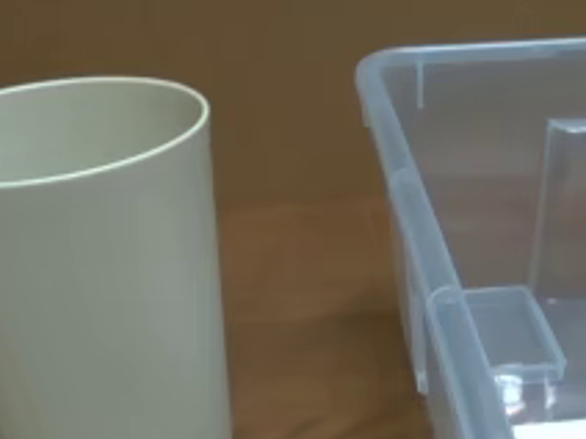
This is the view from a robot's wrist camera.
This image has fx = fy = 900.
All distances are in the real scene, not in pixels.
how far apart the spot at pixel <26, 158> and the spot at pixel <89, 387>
About 8.8 cm
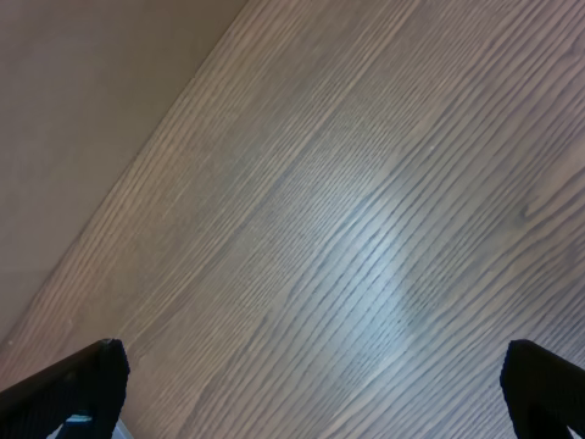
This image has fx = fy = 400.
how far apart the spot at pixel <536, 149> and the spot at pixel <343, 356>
About 26.9 cm
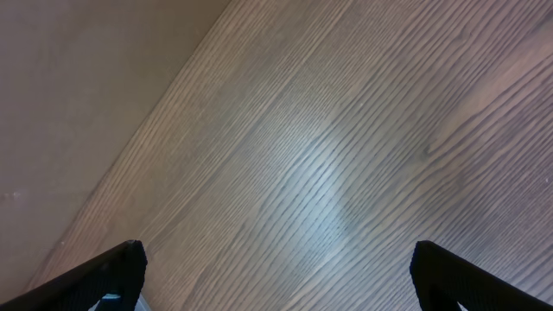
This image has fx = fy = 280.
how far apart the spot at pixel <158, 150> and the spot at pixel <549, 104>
About 54.3 cm
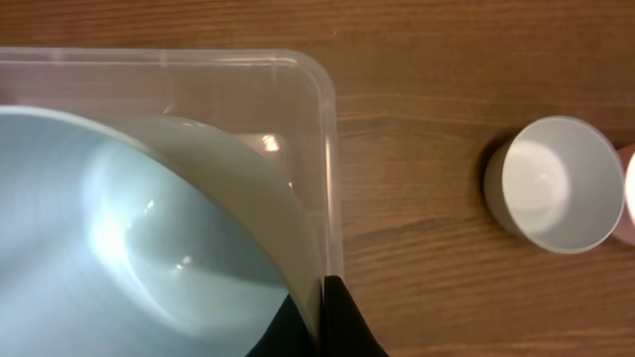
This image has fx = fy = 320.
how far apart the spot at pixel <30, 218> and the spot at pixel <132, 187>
About 3.4 cm
